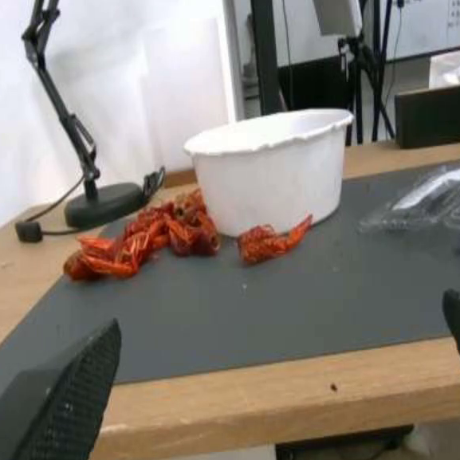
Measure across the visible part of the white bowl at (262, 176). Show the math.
Actual span ≈ 18.0 cm
Edges: (201, 190), (343, 159)
Apparent span = √((343 - 201)² + (190 - 159)²) = 145 px
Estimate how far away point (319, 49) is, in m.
2.483
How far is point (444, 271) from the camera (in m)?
0.348
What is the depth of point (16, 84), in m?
0.818
